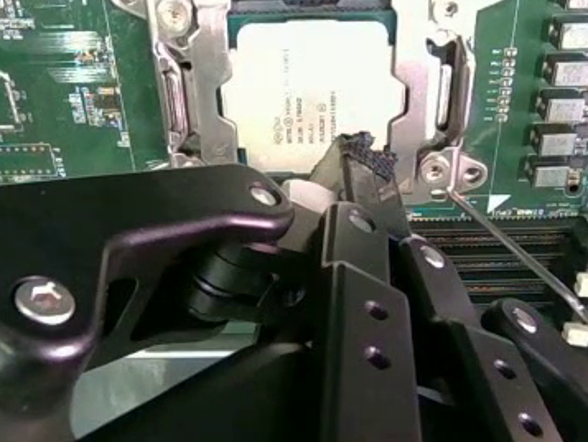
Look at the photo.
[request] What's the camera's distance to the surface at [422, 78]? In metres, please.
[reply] It's about 0.17 metres away.
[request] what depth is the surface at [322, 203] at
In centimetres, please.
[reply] About 13 centimetres.
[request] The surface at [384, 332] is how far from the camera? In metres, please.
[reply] Roughly 0.09 metres from the viewpoint.
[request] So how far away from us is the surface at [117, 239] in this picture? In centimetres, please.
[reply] Looks like 9 centimetres.
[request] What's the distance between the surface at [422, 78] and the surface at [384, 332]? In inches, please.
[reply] It comes to 4 inches.
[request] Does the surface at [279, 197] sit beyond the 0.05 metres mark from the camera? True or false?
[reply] True
